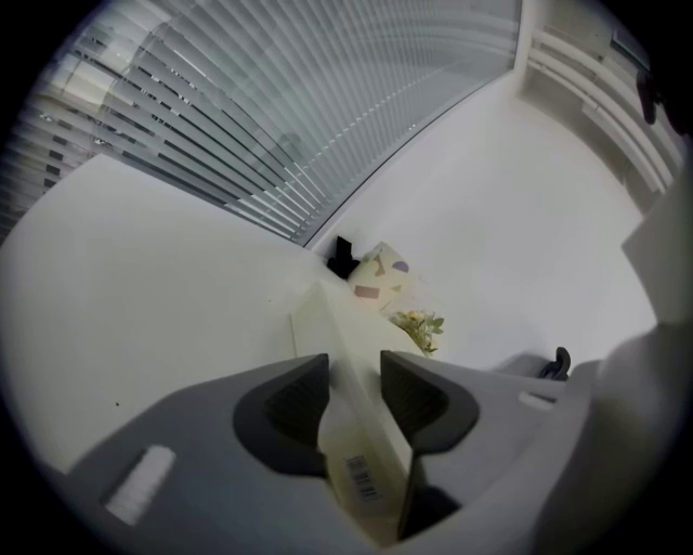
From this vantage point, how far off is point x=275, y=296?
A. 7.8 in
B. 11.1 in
A
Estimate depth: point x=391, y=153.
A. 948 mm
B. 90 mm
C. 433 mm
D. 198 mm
C
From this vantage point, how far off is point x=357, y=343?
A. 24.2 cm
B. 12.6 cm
B
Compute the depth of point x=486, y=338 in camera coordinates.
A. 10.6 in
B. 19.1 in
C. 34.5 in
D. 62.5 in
B
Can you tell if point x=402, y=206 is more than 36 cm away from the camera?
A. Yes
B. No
A
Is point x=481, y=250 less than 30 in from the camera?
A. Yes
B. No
A
